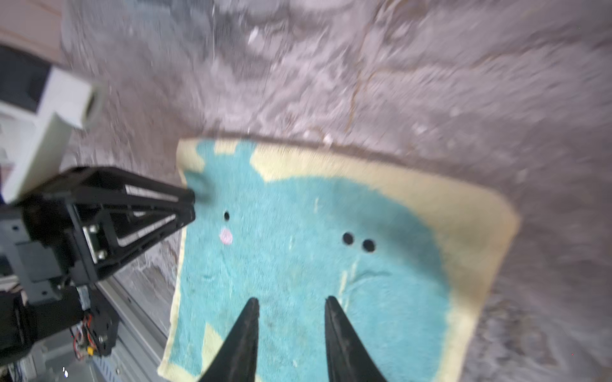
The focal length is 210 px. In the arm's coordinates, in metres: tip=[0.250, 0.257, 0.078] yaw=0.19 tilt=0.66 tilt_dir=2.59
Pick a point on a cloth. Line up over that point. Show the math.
Cloth: pixel (311, 226)
Spot straight below the gripper: (337, 257)
Offset right in the image ≈ -0.021 m
Offset up in the image ≈ 0.020 m
Image right, in the arm's axes = (cos(yaw), sin(yaw)) = (cos(0.19), sin(0.19)) = (0.982, 0.189)
Image up, in the arm's axes = (-sin(yaw), cos(yaw)) = (-0.189, 0.982)
Move = offset right × image right + offset up × image up = -0.021 × (0.982, 0.189) + 0.020 × (-0.189, 0.982) = (-0.024, 0.016) m
New position = tip + move = (0.250, 0.257) + (-0.024, 0.016) = (0.226, 0.273) m
Distance to move = √((-0.024)² + 0.016²) = 0.029 m
Lined up before the move (within 0.02 m)? 0.029 ≥ 0.02, so no
